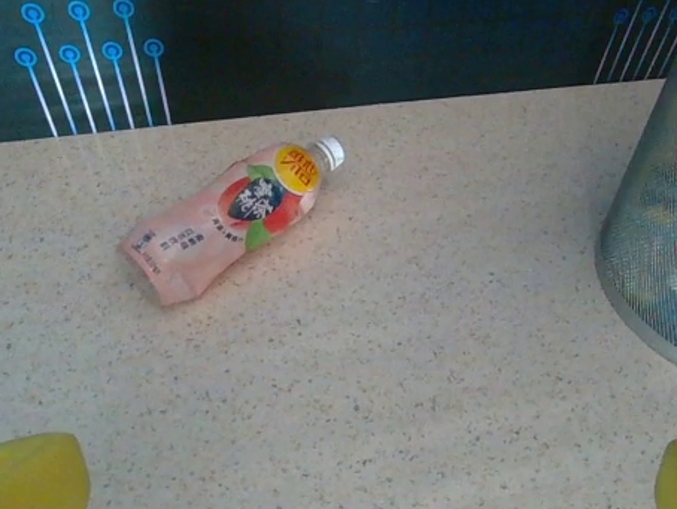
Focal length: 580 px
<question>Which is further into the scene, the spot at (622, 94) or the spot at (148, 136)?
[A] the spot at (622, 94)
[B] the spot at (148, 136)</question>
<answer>A</answer>
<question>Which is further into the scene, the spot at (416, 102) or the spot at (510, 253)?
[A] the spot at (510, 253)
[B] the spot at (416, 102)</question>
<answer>B</answer>
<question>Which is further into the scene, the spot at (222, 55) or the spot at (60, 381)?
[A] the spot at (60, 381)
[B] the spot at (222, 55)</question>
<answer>B</answer>
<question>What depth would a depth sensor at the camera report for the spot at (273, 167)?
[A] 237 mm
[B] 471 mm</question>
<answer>B</answer>
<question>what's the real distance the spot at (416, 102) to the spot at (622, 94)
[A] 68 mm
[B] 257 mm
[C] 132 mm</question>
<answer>B</answer>
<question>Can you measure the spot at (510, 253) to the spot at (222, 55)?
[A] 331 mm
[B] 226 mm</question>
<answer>A</answer>
